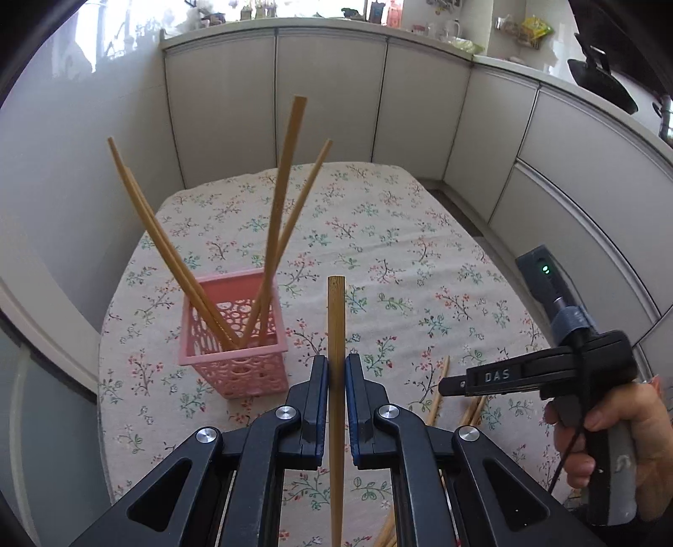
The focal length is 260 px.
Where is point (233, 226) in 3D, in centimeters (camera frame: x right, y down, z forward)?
(-17.8, -11.9, 40.7)

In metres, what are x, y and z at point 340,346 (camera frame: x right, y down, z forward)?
(0.001, 0.023, 0.118)

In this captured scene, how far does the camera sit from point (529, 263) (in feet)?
0.505

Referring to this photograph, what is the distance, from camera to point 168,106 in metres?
0.600

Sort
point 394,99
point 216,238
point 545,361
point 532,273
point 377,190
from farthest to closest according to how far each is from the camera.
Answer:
point 394,99 > point 377,190 > point 216,238 > point 532,273 > point 545,361

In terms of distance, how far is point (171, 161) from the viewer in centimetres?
72.9

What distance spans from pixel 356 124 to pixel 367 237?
29.35 inches

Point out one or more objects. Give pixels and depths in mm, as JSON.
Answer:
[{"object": "bamboo chopstick", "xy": [335, 320], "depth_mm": 116}, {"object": "pink perforated basket", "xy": [234, 337], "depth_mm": 211}]

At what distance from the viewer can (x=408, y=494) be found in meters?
0.047

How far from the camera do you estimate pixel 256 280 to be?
0.208 meters

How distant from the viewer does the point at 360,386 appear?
0.310ft

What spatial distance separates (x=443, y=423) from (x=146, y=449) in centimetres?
31.3

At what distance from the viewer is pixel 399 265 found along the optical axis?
14.82 inches

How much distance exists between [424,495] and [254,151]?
1.080m

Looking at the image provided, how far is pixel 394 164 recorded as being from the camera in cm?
105.3

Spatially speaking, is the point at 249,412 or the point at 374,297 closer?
the point at 249,412

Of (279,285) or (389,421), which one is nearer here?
(389,421)

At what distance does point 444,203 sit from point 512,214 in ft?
1.348
